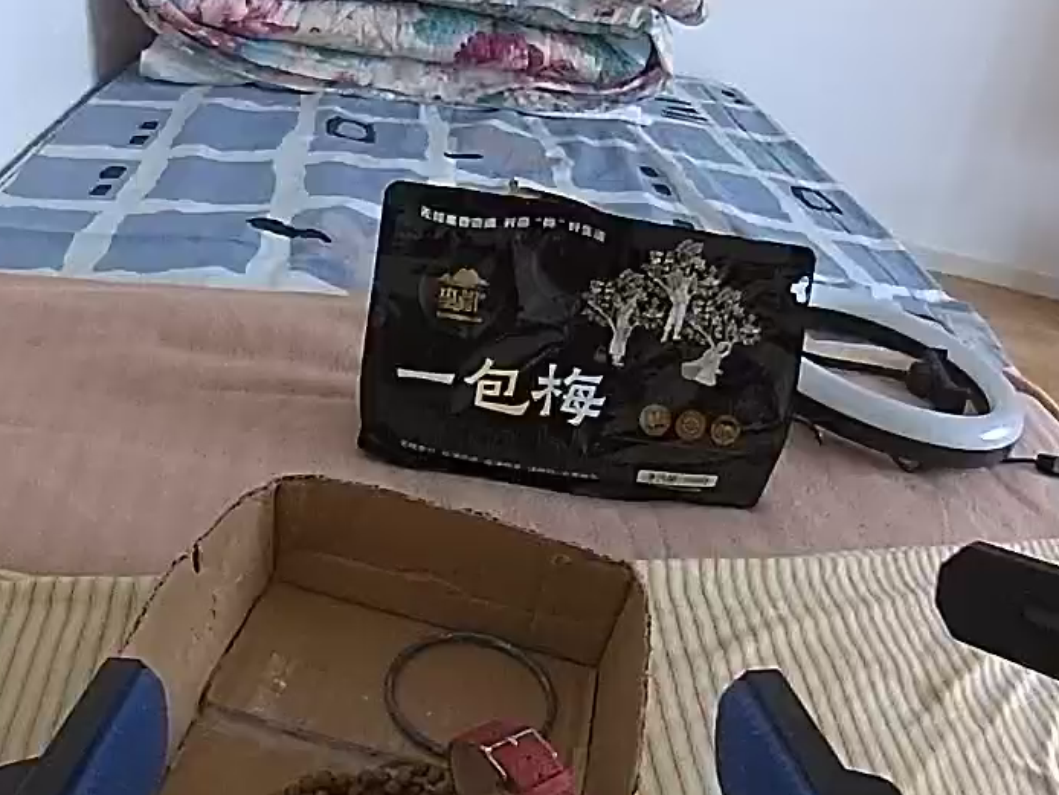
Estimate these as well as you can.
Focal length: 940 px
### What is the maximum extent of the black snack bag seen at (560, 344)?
It measures roughly 23.3 centimetres.

